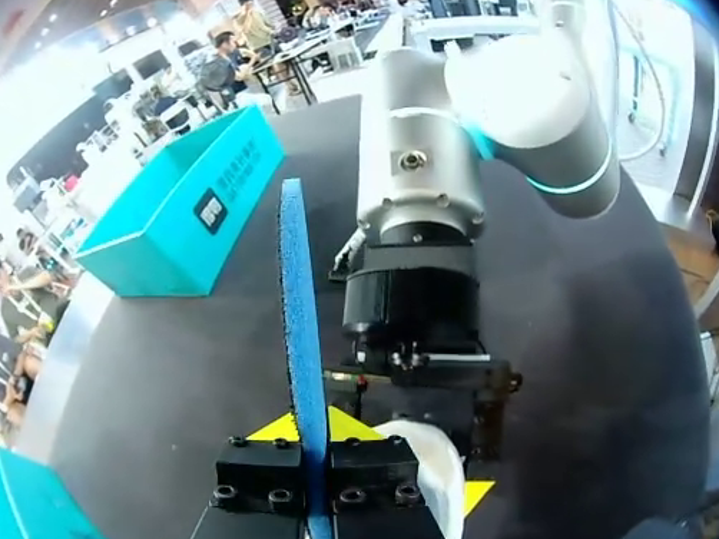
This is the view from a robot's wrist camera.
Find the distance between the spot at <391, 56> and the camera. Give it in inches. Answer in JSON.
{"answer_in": 8.9}
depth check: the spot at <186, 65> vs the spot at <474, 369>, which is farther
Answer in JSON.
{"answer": "spot at <186, 65>"}
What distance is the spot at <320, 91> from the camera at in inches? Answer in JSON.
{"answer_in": 83.5}
